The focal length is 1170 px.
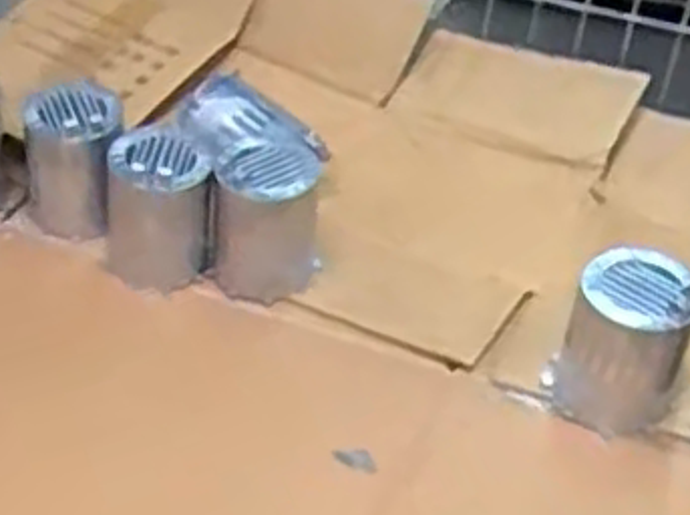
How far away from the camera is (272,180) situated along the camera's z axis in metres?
0.97

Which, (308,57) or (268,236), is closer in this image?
(268,236)

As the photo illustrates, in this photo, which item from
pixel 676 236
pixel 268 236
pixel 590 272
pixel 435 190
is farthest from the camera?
pixel 435 190

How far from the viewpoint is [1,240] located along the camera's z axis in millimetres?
1061

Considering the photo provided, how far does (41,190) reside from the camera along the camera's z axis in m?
1.09

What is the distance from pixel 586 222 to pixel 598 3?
0.23 m

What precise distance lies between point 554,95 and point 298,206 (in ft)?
1.34

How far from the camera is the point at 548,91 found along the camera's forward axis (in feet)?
4.17

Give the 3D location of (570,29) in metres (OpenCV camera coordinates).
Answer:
(0.226, -0.230, 1.241)

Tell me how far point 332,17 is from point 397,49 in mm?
76

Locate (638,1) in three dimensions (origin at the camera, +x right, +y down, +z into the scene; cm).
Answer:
(28.4, -24.8, 120.3)

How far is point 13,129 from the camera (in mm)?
1085

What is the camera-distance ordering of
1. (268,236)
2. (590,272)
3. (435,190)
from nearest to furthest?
1. (590,272)
2. (268,236)
3. (435,190)

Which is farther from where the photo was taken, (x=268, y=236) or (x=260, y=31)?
(x=260, y=31)

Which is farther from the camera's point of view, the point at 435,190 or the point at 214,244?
the point at 435,190

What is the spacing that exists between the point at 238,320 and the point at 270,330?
0.03 metres

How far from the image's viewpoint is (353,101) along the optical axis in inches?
51.42

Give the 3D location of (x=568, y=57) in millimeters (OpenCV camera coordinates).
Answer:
(228, -204, 1258)

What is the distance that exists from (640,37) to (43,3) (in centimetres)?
65.4

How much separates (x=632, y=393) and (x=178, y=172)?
39.7cm

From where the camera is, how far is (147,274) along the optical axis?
1053 mm

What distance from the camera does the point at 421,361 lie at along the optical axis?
96.5 centimetres

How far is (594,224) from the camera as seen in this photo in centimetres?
116.1
